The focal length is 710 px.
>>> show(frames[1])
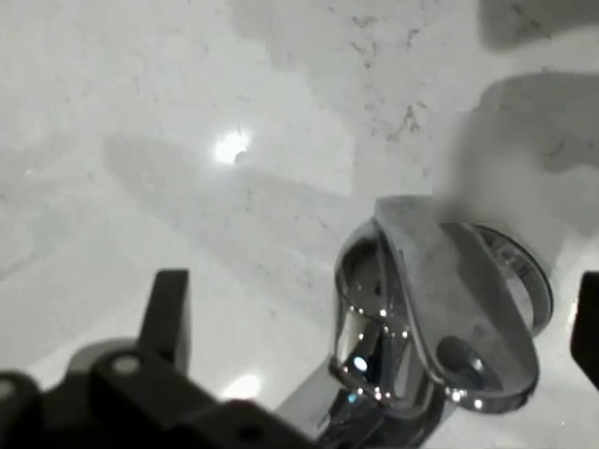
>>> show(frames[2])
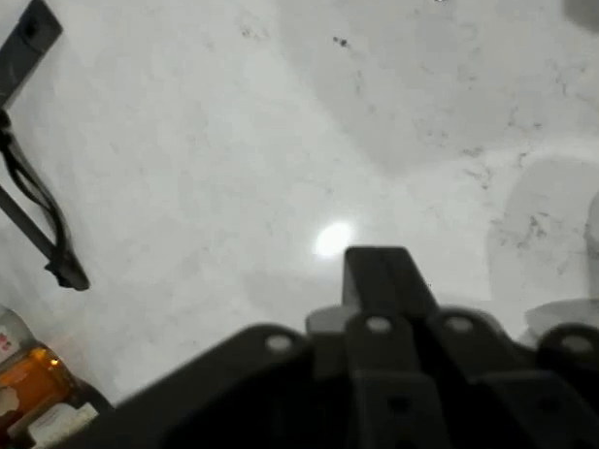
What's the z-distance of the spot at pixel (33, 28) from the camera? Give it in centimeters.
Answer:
45.3 cm
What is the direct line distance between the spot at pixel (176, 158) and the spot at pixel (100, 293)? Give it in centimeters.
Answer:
26.4 cm
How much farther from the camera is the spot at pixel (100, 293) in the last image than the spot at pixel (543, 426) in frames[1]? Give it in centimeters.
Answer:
36.7 cm
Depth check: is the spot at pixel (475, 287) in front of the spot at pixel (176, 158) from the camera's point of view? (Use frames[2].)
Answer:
Yes
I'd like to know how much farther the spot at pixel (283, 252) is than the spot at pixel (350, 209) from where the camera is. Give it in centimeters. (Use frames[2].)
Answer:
6.4 cm
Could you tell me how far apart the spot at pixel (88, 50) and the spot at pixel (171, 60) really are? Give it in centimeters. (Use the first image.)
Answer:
7.2 cm
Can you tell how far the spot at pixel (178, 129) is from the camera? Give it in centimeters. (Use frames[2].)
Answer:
42.7 cm
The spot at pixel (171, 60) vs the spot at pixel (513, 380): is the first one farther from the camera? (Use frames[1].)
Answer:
Yes
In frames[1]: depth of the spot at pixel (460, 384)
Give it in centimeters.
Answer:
16.4 cm
